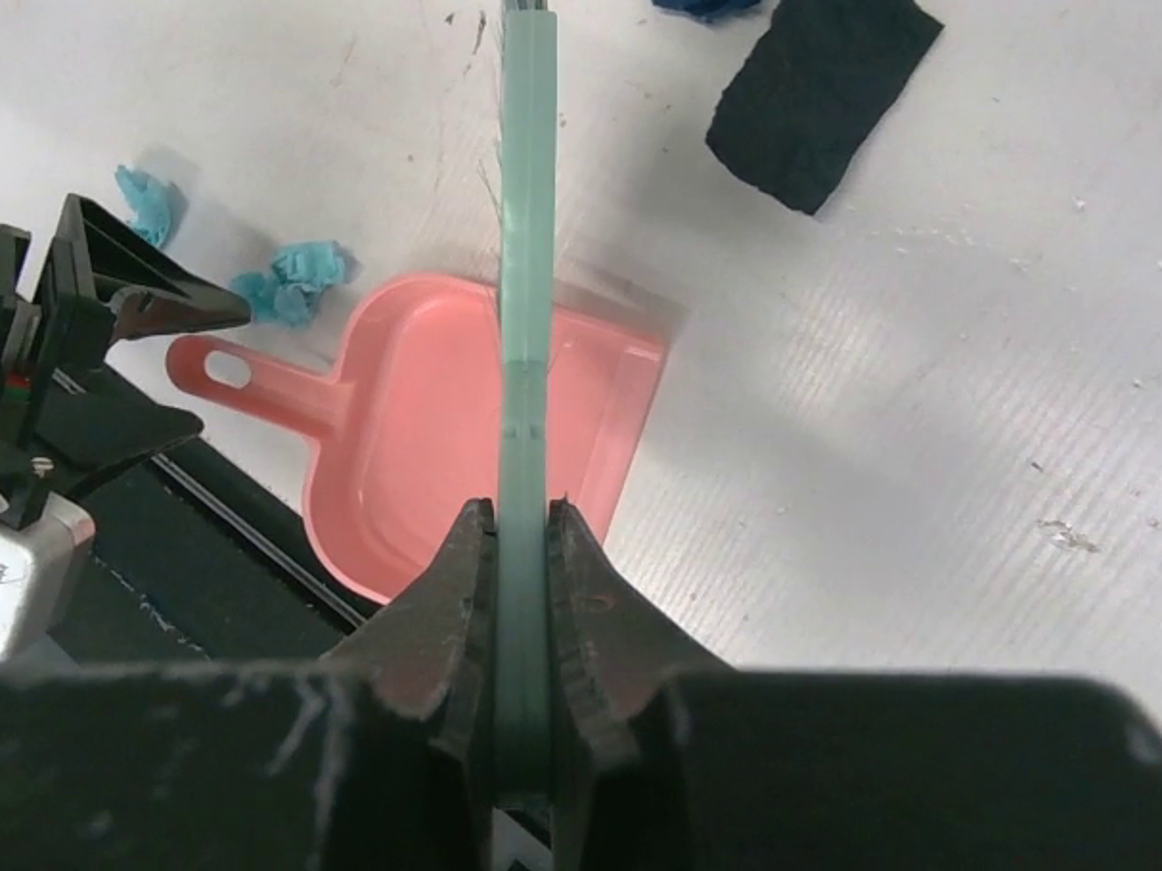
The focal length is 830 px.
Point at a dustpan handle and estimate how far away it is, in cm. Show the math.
Position in the image: (286, 397)
Edges: (169, 352), (343, 417)
Apparent size = √((343 - 169)² + (417 - 352)²) = 186 px
Physical size ≈ 8.4 cm
Distance = focal length × physical size / apparent size = 830 × 8.4 / 186 = 37.5 cm
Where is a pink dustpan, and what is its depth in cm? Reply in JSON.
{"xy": [393, 416], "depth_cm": 37.1}
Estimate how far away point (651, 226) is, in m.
0.319
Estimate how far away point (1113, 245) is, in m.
0.258
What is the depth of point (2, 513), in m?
0.206
